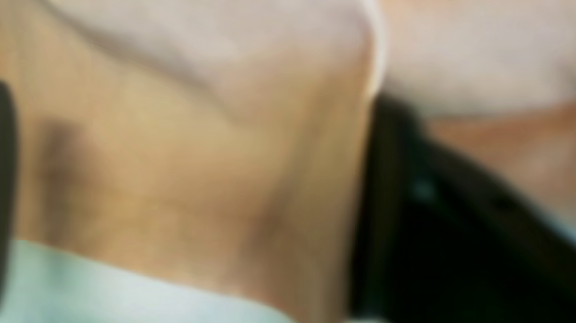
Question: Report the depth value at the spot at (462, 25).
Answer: 4.4 inches

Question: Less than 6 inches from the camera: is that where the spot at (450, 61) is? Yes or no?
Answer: yes

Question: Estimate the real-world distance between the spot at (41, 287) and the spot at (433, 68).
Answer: 4.9 inches

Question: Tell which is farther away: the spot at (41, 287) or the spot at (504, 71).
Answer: the spot at (41, 287)

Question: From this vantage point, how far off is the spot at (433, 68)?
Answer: 4.3 inches

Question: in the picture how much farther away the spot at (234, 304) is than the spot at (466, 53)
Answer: 1.0 inches

